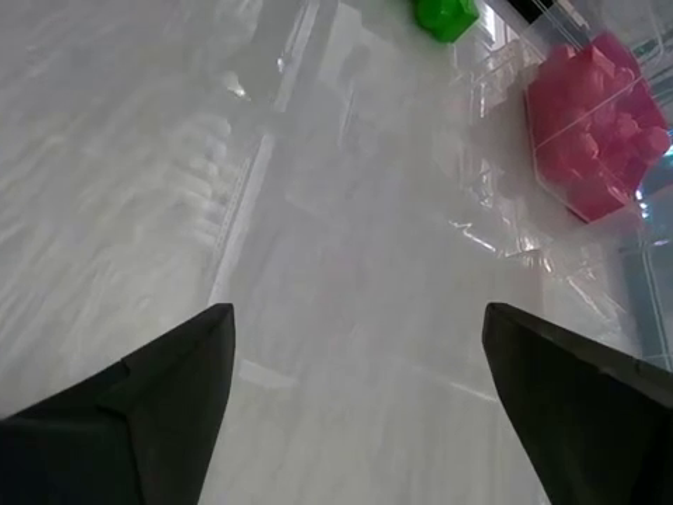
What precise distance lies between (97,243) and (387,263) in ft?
0.480

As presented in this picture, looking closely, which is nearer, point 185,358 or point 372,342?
point 185,358

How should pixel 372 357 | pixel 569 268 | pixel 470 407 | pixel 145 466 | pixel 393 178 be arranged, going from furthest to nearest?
pixel 569 268 → pixel 393 178 → pixel 470 407 → pixel 372 357 → pixel 145 466

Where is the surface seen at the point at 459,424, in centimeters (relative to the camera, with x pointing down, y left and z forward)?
(9.0, -6.4, 24.1)

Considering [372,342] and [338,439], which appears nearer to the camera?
[338,439]

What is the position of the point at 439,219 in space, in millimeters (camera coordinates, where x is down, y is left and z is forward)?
(-21, -65, 294)

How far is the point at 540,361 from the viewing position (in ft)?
0.280

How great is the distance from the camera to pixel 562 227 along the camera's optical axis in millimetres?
394

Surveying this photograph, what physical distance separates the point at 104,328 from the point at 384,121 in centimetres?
21.4

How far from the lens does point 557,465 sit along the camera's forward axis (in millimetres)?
82

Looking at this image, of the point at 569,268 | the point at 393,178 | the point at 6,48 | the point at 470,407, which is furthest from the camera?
the point at 569,268

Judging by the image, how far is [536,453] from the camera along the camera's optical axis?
8.8cm

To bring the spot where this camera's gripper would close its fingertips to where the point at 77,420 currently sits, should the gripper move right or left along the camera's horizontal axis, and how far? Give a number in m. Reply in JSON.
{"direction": "left", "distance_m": 0.037}

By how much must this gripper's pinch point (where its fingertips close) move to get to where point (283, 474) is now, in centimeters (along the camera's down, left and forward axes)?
(6.7, 2.5, 6.4)

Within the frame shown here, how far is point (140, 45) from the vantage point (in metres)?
0.203

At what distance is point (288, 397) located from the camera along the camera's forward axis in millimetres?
186

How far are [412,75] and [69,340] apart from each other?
28.9 centimetres

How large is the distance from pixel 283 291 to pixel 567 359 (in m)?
0.140

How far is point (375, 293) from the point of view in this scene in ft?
0.777

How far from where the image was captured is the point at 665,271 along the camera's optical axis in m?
0.416

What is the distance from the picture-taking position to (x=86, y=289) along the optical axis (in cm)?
15.3

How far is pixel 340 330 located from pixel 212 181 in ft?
0.296

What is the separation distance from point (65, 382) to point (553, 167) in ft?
1.271

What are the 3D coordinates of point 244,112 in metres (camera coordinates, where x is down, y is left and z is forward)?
(-0.070, 0.046, 0.227)

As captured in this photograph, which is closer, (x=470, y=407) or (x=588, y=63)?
(x=470, y=407)

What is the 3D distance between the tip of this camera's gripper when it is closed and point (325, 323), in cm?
10.3

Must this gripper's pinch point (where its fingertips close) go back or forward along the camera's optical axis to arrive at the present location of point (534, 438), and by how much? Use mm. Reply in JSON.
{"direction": "back", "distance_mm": 22}
